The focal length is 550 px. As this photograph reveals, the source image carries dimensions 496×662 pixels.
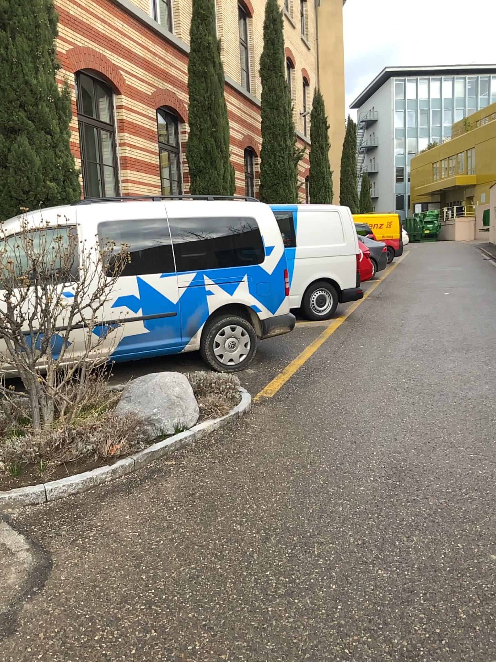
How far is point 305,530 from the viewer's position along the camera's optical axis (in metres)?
2.82

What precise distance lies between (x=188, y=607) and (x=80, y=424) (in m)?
1.69

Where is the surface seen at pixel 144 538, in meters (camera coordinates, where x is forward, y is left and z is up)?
(2.79, 0.52, -1.09)

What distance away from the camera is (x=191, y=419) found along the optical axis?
13.4ft

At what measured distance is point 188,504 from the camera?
123 inches

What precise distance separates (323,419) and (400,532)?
1.59 metres

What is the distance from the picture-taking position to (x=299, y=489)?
3.27 metres

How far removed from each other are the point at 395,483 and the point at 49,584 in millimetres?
1965

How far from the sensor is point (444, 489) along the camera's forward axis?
3182mm

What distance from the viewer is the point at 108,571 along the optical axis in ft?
8.28

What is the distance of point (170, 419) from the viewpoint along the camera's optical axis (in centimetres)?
396

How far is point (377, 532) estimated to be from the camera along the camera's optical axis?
9.12ft

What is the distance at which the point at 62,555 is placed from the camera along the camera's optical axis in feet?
8.70

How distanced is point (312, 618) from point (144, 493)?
54.7 inches

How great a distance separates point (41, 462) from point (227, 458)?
1.19 metres

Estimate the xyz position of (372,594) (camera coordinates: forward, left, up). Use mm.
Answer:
(2322, -528, -1144)

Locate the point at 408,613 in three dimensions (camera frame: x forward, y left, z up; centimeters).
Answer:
(221, -65, -116)
